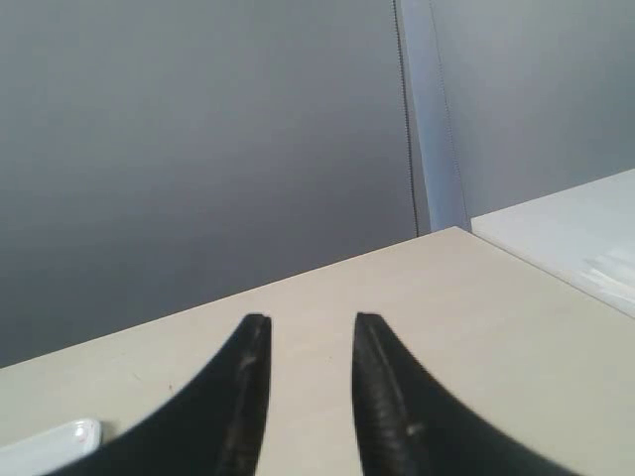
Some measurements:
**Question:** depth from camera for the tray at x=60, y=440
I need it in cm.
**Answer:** Estimated at 47.3 cm.

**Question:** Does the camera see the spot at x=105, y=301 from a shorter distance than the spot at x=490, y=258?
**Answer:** no

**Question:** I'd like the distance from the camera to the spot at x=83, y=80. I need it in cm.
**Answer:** Somewhere near 79.1 cm.

